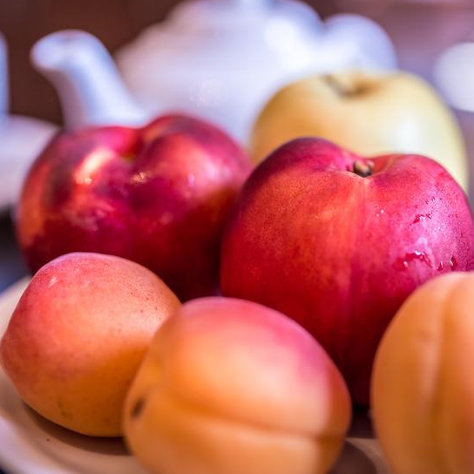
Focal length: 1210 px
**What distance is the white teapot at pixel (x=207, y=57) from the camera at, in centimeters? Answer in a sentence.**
The distance from the camera to the white teapot at pixel (x=207, y=57) is 57.2 centimeters.

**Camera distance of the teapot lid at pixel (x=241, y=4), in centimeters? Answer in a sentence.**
The teapot lid at pixel (x=241, y=4) lies at roughly 60.0 centimeters from the camera.

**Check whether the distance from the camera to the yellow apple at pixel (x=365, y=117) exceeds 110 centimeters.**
no

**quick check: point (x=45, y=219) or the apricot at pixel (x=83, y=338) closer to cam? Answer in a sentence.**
Comparing point (x=45, y=219) and the apricot at pixel (x=83, y=338), the smaller distance from the camera belongs to the apricot at pixel (x=83, y=338).

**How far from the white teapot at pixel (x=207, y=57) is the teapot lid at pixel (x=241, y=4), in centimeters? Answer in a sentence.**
The distance of the teapot lid at pixel (x=241, y=4) from the white teapot at pixel (x=207, y=57) is about 4.3 centimeters.

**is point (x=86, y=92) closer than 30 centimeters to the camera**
no

